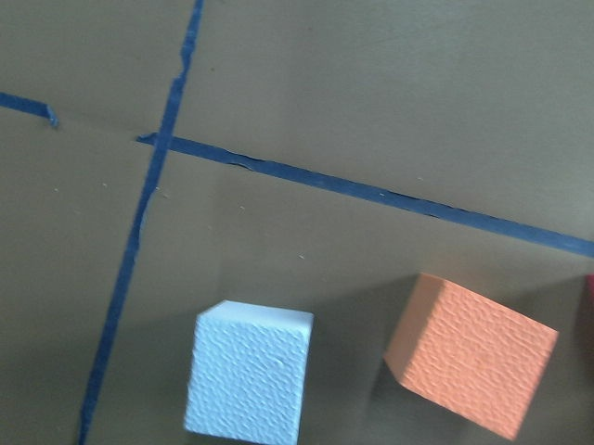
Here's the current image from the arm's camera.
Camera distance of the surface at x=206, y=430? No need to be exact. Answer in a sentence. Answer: The depth is 22 cm.
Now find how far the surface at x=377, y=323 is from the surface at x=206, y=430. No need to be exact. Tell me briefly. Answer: Approximately 12 cm.
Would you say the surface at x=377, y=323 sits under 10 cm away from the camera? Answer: no
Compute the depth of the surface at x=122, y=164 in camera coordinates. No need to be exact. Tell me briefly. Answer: Close to 30 cm.
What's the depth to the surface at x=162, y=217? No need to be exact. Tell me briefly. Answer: Roughly 29 cm.
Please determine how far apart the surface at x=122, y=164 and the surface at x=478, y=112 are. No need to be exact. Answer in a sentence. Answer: I'd say 24 cm.
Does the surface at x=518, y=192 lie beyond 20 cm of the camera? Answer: yes
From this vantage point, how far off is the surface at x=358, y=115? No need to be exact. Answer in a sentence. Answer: Its depth is about 29 cm.
